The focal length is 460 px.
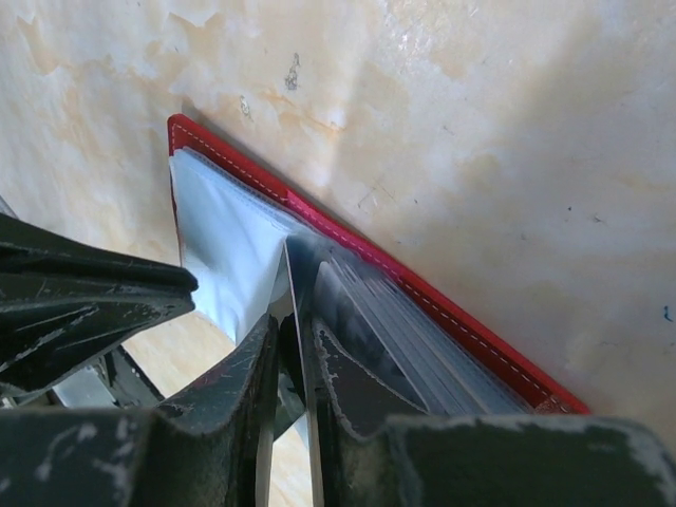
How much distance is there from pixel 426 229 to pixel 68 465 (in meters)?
0.101

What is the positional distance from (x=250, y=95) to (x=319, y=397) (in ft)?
0.319

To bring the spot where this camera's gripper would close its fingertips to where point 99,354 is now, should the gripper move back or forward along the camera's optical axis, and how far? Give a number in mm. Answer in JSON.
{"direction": "forward", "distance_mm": 31}

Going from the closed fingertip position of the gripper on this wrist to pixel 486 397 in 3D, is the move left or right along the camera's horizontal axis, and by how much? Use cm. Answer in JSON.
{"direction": "right", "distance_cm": 5.0}

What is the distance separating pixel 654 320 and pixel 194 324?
0.704 ft

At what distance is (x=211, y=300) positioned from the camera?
0.672 feet

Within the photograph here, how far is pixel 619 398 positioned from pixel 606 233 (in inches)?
1.58

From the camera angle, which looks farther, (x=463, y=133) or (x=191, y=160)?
(x=191, y=160)

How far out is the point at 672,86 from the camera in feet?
0.248

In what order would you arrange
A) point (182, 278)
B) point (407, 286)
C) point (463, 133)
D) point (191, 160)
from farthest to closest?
point (182, 278)
point (191, 160)
point (407, 286)
point (463, 133)

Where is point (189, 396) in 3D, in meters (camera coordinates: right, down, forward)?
(-0.026, 0.025, 0.078)

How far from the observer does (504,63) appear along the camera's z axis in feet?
0.294

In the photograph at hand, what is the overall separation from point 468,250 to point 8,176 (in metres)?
0.447

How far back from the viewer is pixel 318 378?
92 mm

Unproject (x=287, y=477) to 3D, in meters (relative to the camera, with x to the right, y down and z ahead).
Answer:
(-0.029, 0.130, 0.260)

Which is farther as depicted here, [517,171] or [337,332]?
[337,332]

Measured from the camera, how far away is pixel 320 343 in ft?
0.369

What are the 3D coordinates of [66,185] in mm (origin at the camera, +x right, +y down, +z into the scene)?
(-186, -47, 297)

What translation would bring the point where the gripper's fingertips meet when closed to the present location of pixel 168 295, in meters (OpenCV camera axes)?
(-0.052, -0.005, 0.027)

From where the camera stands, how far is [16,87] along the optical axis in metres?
0.281

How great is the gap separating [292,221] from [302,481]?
0.563ft

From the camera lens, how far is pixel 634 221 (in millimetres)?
88

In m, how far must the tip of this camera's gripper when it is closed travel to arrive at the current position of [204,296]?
0.076

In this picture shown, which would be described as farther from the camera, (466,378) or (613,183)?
(466,378)

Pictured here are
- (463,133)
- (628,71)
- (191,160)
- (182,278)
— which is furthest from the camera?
(182,278)

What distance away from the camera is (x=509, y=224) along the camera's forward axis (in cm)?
10.4

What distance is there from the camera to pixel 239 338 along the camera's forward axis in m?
0.200
